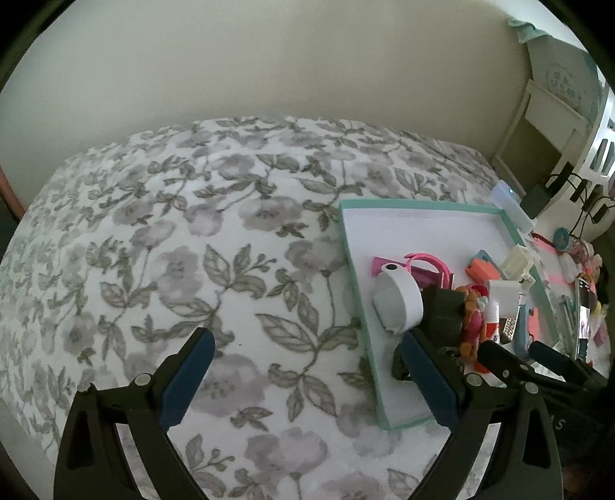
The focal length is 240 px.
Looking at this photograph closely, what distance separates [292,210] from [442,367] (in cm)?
23.7

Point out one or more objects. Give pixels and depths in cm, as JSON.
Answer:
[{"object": "floral bed", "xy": [200, 269], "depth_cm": 22.9}, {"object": "floral bedspread", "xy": [173, 250], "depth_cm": 23.9}]

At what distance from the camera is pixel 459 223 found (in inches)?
11.02

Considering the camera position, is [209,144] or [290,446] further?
[209,144]

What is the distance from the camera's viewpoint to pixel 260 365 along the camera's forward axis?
0.608ft

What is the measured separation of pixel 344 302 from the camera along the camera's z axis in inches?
8.62

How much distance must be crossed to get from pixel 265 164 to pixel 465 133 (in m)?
0.513

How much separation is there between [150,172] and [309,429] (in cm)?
42.7

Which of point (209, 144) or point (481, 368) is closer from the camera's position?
point (481, 368)

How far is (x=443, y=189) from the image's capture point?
31.5cm

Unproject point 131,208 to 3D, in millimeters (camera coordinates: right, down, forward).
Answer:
(-248, -80, 261)

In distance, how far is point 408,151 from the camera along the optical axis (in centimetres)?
37.1

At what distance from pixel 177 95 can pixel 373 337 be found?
0.595 metres

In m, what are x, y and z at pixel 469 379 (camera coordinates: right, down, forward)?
(0.057, 0.040, 0.061)

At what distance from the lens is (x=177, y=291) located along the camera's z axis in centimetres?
21.4

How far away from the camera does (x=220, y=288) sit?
0.721 ft

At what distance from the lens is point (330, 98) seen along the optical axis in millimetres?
410

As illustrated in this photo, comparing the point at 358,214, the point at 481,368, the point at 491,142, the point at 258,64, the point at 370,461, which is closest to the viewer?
the point at 370,461
